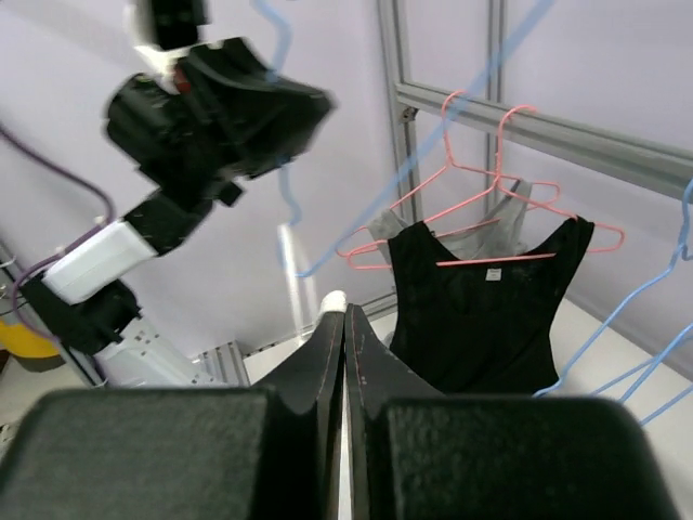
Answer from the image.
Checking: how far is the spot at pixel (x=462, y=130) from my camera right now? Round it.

In this image, the depth of the spot at pixel (x=462, y=130) is roughly 38 inches.

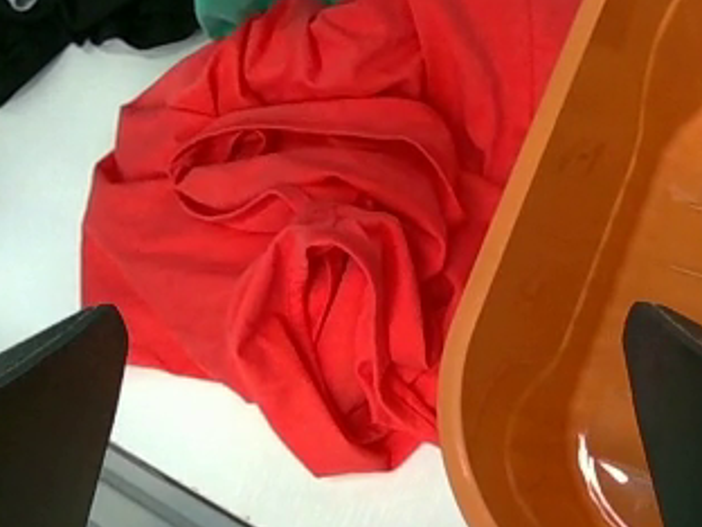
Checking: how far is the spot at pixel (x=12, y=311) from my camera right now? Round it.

In this image, the depth of the spot at pixel (x=12, y=311) is roughly 23 inches.

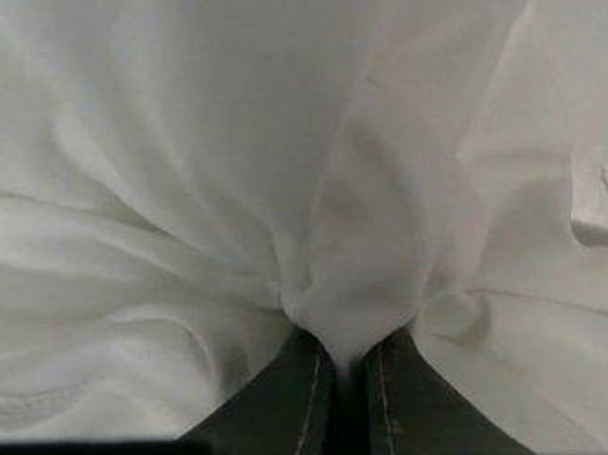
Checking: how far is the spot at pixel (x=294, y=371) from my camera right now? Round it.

In this image, the depth of the spot at pixel (x=294, y=371) is roughly 4 inches.

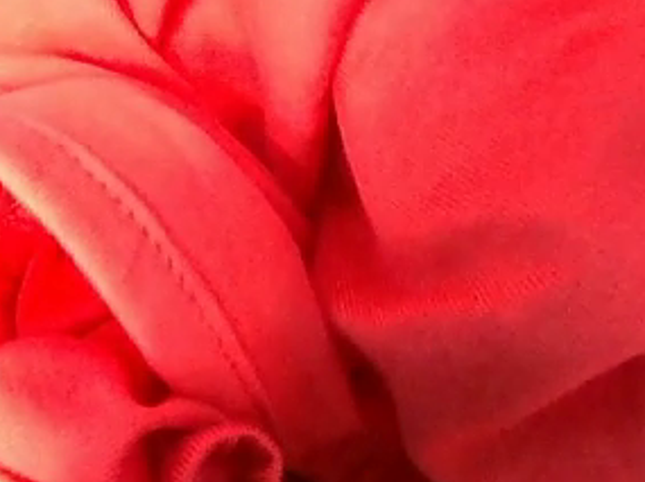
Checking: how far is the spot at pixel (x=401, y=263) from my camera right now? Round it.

In this image, the depth of the spot at pixel (x=401, y=263) is roughly 4 inches.

